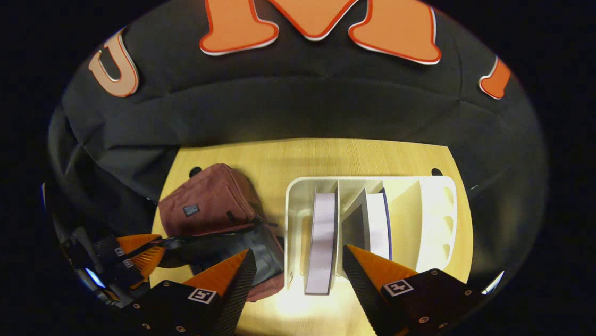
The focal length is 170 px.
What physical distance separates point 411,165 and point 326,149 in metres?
0.300

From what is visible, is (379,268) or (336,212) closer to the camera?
(379,268)

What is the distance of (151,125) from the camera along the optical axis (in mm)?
373

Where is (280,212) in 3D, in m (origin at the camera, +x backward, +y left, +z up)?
(-0.444, 0.047, -0.137)

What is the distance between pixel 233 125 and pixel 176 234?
407 mm

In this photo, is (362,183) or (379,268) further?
(362,183)

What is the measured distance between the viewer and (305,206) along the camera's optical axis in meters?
0.396

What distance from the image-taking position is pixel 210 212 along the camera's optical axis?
405 mm

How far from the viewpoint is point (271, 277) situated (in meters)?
0.310

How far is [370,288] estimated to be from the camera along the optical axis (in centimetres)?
7.0

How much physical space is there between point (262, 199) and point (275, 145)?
206 millimetres

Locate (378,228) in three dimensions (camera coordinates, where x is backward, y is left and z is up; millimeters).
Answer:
(-186, -104, -85)

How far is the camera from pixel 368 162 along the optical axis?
1.612 feet

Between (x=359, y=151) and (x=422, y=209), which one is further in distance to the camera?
(x=359, y=151)

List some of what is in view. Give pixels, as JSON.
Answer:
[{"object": "bookshelf", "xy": [295, 216]}]

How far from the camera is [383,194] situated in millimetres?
209

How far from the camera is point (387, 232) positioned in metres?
0.180

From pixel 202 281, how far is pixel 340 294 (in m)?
0.403
